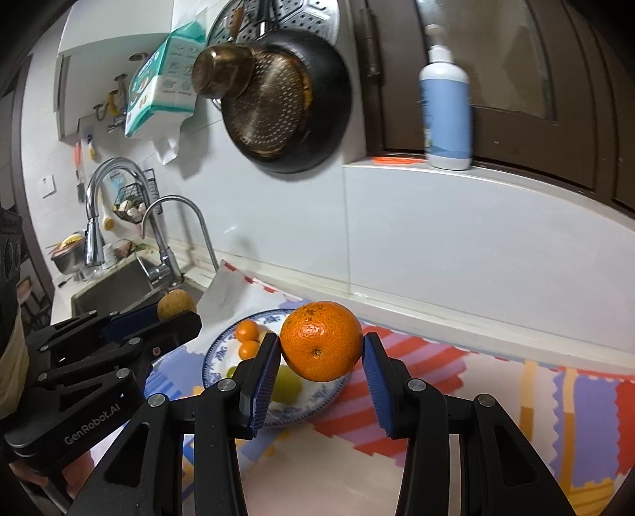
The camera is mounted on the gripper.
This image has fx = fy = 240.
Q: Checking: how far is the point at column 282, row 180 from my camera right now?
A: 36.3 cm
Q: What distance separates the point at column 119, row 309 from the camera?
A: 52.6 cm
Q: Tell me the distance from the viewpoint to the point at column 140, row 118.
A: 29.7 cm
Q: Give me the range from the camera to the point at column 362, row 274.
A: 37.1 cm
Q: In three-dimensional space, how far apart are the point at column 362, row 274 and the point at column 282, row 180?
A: 19.4 cm
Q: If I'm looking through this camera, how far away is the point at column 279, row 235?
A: 42.9 cm
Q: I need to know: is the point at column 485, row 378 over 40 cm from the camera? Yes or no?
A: No
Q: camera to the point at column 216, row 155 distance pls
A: 41.5 cm
